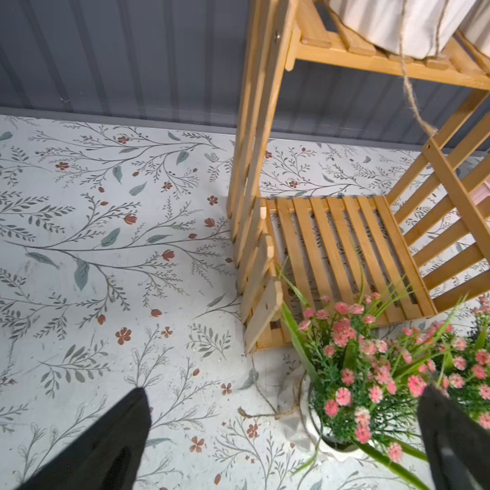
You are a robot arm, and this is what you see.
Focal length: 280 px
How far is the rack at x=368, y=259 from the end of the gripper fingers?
35.9 cm in a straight line.
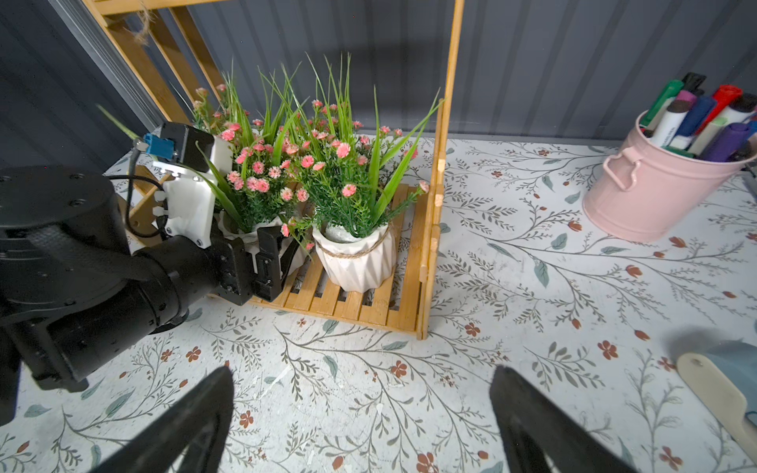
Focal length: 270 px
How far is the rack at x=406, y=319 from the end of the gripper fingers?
20.6 cm in a straight line.
